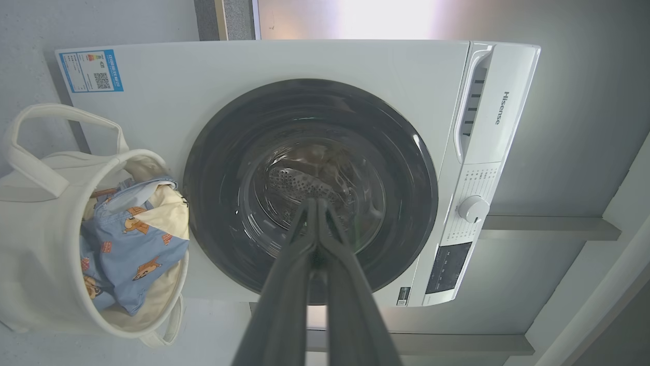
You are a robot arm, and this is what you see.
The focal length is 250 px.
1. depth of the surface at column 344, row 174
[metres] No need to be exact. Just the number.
0.53
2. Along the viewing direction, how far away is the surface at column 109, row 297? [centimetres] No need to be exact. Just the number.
41
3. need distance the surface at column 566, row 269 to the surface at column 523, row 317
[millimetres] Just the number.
457
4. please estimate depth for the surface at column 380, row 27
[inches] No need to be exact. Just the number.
45
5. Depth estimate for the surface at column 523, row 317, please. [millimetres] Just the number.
1751
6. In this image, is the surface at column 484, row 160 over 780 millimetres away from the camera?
no
